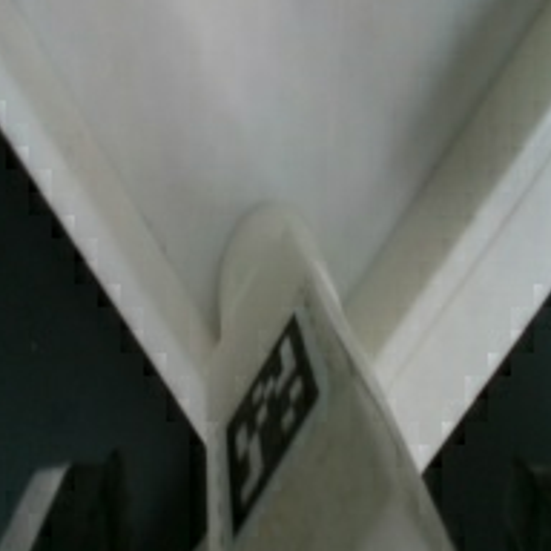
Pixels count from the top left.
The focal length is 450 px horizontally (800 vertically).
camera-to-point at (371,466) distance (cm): 6.1
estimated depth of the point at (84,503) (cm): 7.5
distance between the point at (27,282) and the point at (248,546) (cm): 9.4
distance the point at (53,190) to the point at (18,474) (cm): 7.1
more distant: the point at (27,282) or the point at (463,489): point at (463,489)
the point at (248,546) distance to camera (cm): 7.3
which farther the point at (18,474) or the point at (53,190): point at (18,474)
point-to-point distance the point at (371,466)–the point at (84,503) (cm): 4.6
